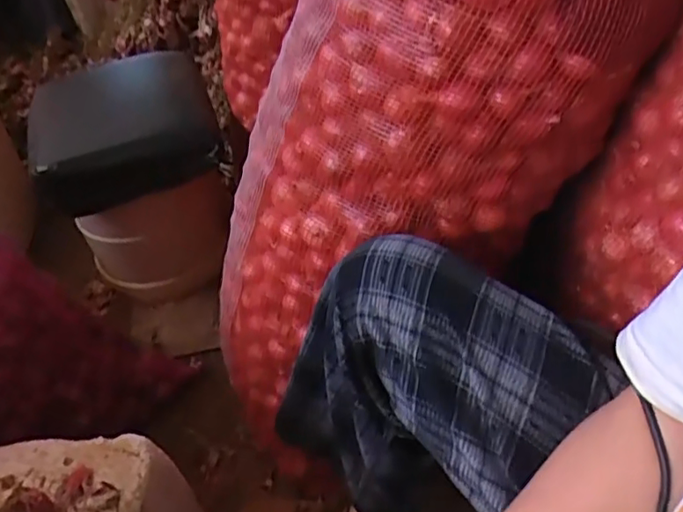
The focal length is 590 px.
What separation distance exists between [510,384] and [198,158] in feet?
2.56

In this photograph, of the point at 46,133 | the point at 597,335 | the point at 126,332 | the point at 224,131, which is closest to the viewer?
the point at 597,335

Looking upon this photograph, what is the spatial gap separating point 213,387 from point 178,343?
166 mm

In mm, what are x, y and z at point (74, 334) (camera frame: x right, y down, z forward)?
(-394, 116, 869)

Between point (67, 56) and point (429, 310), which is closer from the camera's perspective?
point (429, 310)

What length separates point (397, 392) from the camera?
0.51m

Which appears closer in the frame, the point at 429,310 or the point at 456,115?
the point at 429,310

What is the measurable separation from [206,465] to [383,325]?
58.3 cm

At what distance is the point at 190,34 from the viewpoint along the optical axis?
1.56m

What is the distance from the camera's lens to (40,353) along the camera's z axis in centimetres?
78.5

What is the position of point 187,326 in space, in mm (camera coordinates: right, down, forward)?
(-323, 149, 1240)

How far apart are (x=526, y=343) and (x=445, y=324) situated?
64 millimetres

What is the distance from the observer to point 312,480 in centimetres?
83.5

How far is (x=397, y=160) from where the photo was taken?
57.5 centimetres

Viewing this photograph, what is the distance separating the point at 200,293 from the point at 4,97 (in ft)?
2.82

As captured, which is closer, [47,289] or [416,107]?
[416,107]

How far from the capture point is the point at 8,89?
1643mm

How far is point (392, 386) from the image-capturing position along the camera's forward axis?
0.51m

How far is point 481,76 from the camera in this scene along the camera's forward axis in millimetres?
520

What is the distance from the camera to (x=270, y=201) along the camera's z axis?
688 mm

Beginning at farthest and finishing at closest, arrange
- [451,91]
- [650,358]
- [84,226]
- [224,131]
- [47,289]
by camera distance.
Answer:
1. [224,131]
2. [84,226]
3. [47,289]
4. [451,91]
5. [650,358]

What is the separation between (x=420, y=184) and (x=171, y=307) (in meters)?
0.83

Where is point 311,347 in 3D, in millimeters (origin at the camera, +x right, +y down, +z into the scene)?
(-34, 101, 654)
